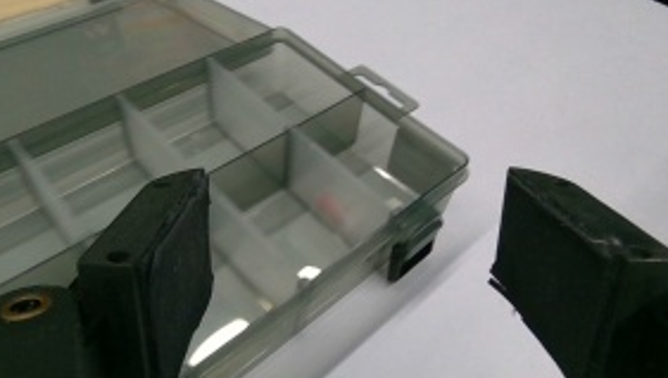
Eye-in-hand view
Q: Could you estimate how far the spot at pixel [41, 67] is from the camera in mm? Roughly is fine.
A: ~292 mm
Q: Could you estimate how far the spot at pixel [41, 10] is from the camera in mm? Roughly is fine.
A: ~327 mm
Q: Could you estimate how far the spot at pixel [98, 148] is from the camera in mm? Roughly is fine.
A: ~247 mm
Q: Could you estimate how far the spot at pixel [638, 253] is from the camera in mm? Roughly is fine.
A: ~75 mm
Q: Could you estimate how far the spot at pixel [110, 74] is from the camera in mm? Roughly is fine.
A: ~294 mm
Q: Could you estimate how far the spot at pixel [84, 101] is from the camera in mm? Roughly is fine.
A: ~278 mm
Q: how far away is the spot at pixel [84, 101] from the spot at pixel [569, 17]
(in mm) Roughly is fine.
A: ~355 mm
